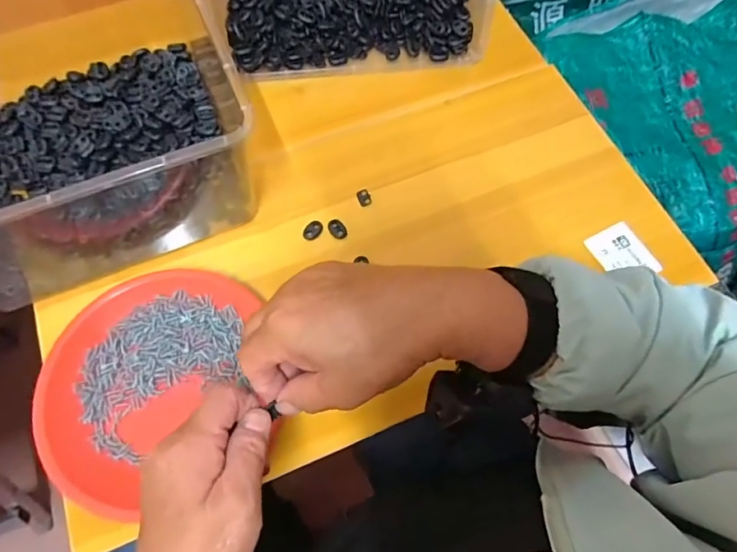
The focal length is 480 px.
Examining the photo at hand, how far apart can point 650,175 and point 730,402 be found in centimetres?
65.3

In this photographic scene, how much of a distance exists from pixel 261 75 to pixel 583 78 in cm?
57.2

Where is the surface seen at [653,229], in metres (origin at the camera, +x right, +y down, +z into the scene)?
(0.281, -0.046, 0.479)

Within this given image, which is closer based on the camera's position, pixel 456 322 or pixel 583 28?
pixel 456 322

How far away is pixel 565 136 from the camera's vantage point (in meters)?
0.50

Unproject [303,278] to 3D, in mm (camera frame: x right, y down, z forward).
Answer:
(-38, 1, 279)

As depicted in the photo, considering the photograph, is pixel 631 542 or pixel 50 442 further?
pixel 50 442

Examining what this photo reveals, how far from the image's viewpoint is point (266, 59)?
52.6cm

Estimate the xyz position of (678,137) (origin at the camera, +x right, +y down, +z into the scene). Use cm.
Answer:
(52.3, -23.4, 82.1)

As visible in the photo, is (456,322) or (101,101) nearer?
(456,322)

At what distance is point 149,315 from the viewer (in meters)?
0.42

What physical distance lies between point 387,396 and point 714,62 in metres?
0.85

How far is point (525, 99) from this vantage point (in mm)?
521

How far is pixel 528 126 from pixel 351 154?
0.616ft

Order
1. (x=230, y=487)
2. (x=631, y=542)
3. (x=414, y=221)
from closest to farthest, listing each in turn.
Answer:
(x=631, y=542), (x=230, y=487), (x=414, y=221)

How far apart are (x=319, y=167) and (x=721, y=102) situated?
74.8cm

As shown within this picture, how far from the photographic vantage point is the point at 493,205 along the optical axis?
481mm

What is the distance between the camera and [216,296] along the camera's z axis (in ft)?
1.41

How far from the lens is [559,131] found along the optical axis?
1.656 feet

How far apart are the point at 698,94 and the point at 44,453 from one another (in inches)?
40.80

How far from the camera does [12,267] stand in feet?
1.42

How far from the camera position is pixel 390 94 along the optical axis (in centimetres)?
54.1

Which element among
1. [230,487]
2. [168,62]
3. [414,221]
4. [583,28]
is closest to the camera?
[230,487]
